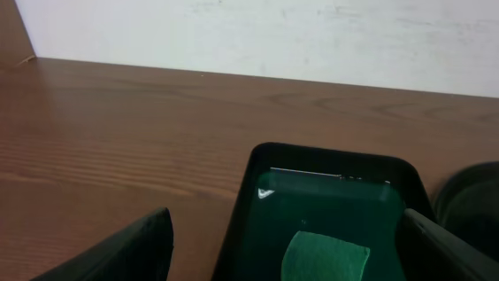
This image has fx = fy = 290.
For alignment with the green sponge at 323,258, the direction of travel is right.
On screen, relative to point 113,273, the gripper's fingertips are higher.
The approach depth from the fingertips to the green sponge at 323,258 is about 4 in.
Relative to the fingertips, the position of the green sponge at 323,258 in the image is lower.
